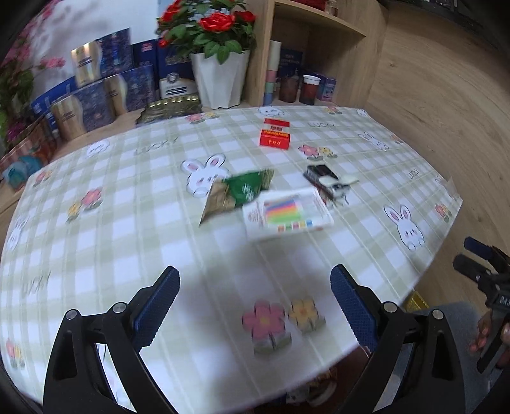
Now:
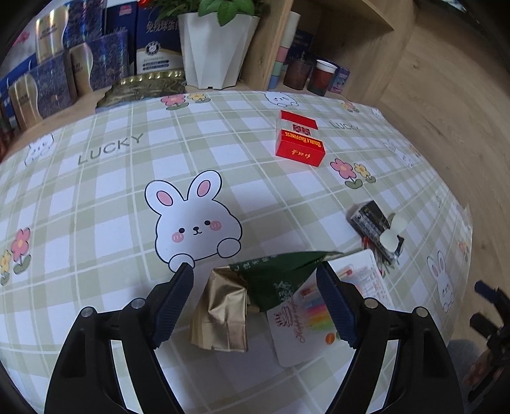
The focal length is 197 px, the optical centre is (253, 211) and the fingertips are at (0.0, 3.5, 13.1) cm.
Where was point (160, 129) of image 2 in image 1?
[187, 134]
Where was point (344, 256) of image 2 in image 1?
[294, 190]
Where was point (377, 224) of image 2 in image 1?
[320, 173]
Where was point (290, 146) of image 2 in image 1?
[267, 138]
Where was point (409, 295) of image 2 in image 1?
[358, 224]
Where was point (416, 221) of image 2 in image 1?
[376, 182]
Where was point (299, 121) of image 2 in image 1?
[276, 123]
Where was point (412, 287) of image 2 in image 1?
[363, 220]
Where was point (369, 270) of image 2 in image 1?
[312, 197]
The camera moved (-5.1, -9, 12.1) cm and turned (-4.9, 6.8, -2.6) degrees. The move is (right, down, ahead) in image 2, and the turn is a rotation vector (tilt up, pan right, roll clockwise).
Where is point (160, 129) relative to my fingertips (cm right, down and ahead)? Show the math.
Same point in image 1: (187, 134)
Lens distortion: too large to triangulate
Depth ≈ 21.3 cm
Right of the camera ≈ -11.8 cm
Down from the camera ≈ -10.5 cm
From the fingertips = (right, down, depth) - fingertips = (-11.8, -10.5, 21.3) - (0.0, 3.5, 13.1) = (-11.8, -14.0, 8.2) cm
If I closed now, would that point be between the fingertips? no
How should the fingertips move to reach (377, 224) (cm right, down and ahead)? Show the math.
Same point in image 1: (320, 173)
Lens distortion: too large to triangulate
Depth ≈ 16.3 cm
Right of the camera ≈ 12.1 cm
Down from the camera ≈ 1.2 cm
From the fingertips = (right, down, depth) - fingertips = (12.1, 1.2, 16.3) - (0.0, 3.5, 13.1) = (12.1, -2.3, 3.2) cm
If I closed now, would that point be between the fingertips? no
